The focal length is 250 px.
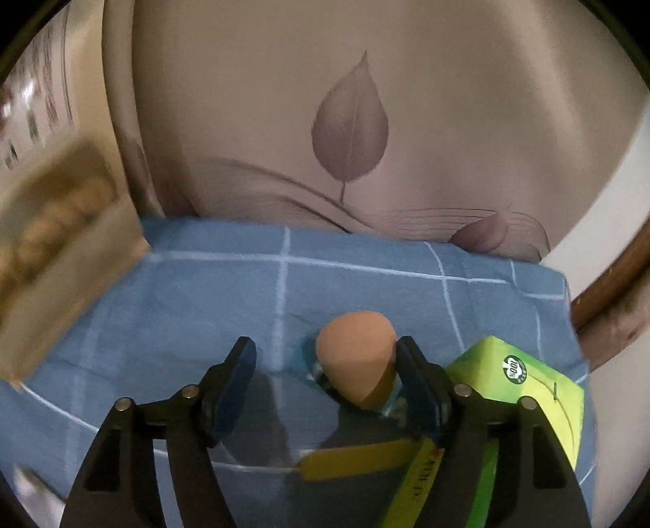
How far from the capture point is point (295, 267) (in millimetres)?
166

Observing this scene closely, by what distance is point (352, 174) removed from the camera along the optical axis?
0.172 metres

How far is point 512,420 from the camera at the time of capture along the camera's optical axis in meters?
0.056

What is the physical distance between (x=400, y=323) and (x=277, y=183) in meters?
0.131

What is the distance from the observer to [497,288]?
19.7cm

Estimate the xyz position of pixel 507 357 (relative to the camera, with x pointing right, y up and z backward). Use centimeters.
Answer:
(8.7, -3.9, -9.0)

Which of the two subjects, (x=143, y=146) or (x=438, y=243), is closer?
(x=143, y=146)

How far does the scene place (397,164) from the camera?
0.532 feet

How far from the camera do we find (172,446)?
0.047 m

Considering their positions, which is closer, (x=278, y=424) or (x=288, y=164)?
(x=278, y=424)

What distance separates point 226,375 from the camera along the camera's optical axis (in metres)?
0.081

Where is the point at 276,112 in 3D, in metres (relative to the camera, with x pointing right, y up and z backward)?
(-0.029, 0.102, -0.131)

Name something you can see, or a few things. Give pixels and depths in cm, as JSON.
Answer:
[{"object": "orange egg-shaped makeup sponge", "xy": [358, 357], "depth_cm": 10.7}, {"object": "green tissue pack", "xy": [524, 385], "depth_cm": 7.9}]

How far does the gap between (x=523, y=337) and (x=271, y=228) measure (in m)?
0.243

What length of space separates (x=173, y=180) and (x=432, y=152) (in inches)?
7.55

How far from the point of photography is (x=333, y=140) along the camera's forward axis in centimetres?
15.0

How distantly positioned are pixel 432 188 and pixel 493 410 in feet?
0.535

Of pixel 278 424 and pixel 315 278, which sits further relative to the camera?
pixel 315 278
